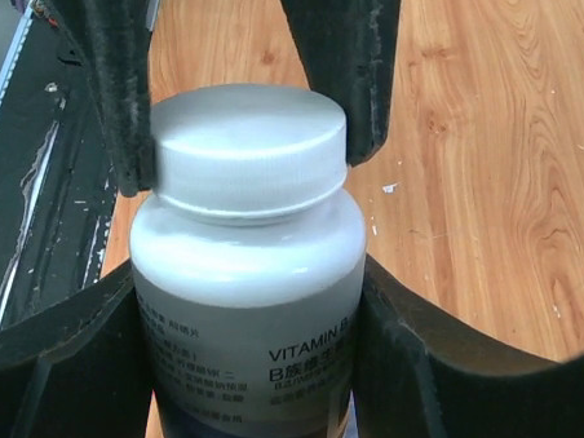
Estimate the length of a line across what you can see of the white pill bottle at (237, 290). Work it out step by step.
Physical size ~ 4.4 cm
Opposite edges: (137, 290), (359, 290)
Size in pixels = 359 - 137 = 222 px
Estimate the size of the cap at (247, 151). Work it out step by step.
Physical size ~ 3.3 cm
Opposite edges: (155, 151), (345, 151)
Size in pixels = 345 - 155 = 190 px
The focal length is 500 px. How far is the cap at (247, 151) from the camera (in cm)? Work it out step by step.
Depth = focal length * physical size / size in pixels = 500 * 3.3 / 190 = 8.7 cm
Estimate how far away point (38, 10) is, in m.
0.49
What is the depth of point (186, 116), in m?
0.09
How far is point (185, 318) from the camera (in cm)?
9.2
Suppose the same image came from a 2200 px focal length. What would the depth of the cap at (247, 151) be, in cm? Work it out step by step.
Depth = focal length * physical size / size in pixels = 2200 * 3.3 / 190 = 38.2 cm
